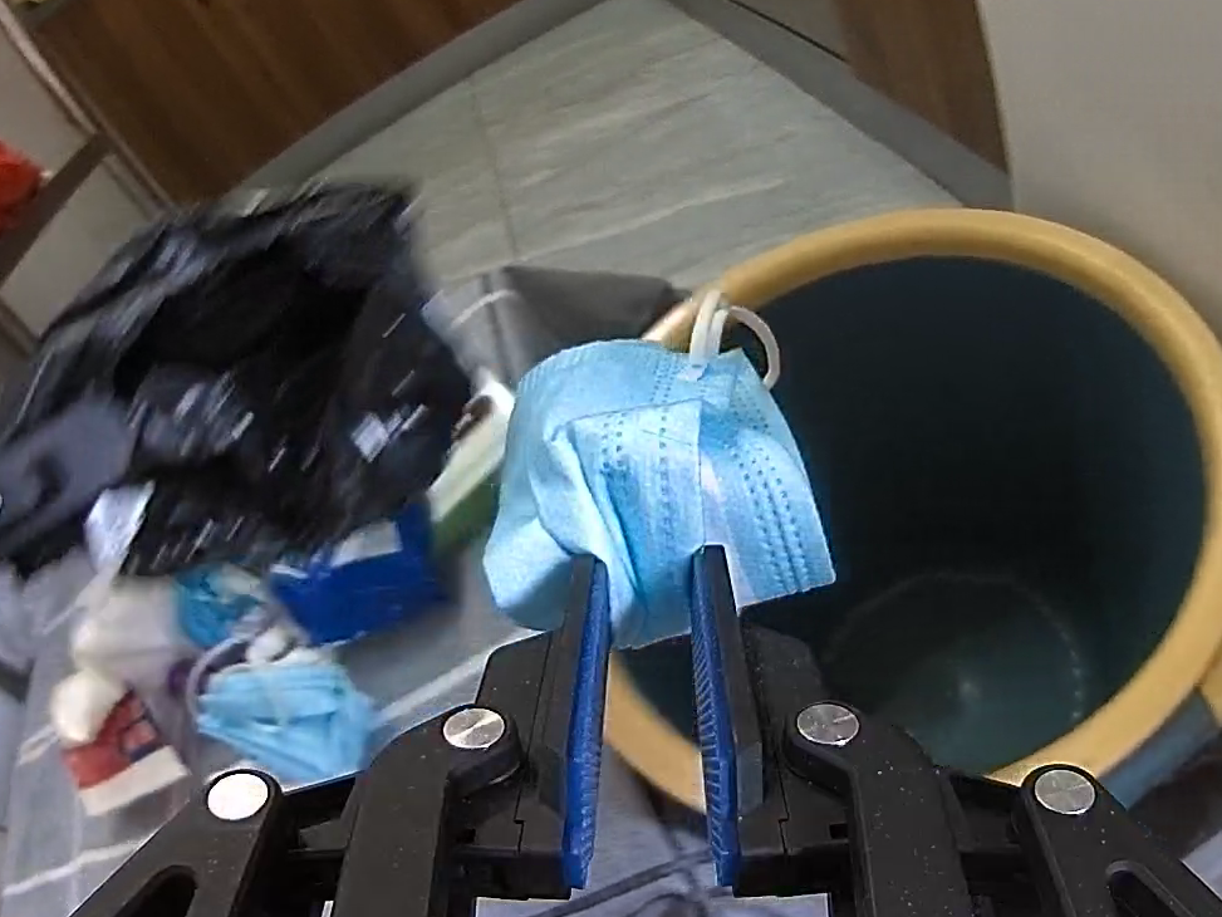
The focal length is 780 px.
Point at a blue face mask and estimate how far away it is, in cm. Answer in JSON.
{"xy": [641, 457], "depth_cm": 12.2}
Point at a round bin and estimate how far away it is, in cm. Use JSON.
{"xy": [1025, 435], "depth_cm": 35.7}
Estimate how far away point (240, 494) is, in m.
0.151
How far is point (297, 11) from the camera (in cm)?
143.1
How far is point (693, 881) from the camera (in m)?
0.221
